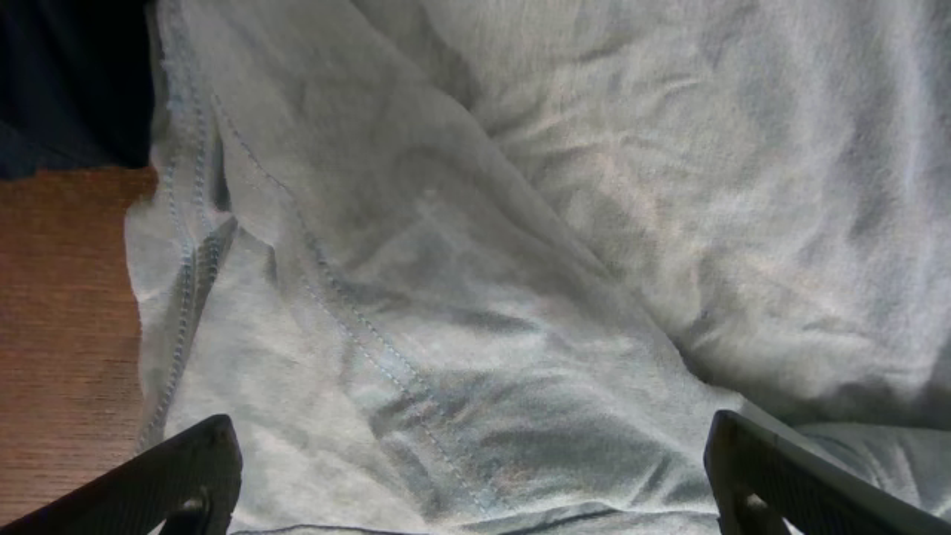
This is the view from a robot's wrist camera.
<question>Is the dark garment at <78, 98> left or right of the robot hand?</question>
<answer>left</answer>
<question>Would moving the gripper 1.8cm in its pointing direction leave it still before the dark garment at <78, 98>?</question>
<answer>yep</answer>
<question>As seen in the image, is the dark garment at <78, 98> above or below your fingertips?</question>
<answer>above</answer>
